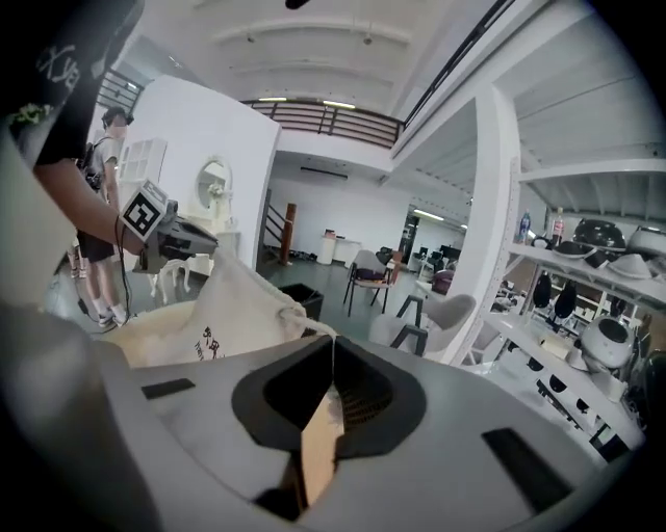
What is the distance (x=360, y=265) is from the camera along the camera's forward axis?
1994mm

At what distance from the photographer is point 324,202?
13.005 ft

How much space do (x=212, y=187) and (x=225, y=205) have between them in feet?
0.774

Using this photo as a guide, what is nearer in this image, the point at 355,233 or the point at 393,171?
the point at 393,171

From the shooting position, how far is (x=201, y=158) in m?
1.369

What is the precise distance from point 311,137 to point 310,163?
0.980 m

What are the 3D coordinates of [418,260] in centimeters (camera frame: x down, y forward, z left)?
(4.2, 550.9, -308.9)

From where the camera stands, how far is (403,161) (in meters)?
2.277

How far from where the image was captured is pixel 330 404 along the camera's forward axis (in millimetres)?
208

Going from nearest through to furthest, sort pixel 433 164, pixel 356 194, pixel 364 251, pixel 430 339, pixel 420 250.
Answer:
pixel 430 339 < pixel 364 251 < pixel 433 164 < pixel 356 194 < pixel 420 250

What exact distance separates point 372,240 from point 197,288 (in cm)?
389.1

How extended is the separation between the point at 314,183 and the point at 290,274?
8.120ft

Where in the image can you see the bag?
[224, 312]

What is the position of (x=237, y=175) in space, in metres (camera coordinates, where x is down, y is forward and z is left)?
(-0.946, 1.486, 1.103)

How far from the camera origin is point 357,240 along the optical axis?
13.851 feet

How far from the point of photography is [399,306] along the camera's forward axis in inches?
100.85

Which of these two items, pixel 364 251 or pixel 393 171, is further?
pixel 393 171

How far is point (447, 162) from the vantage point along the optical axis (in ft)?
6.988
